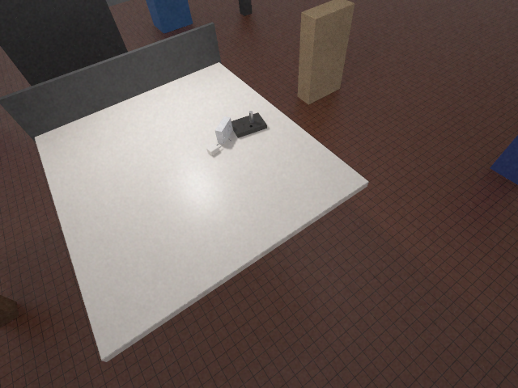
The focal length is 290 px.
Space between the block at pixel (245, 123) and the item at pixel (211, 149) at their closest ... 8 centimeters
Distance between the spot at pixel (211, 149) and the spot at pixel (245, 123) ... 20 centimeters
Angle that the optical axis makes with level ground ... 53°
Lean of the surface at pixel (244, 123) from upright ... 89°
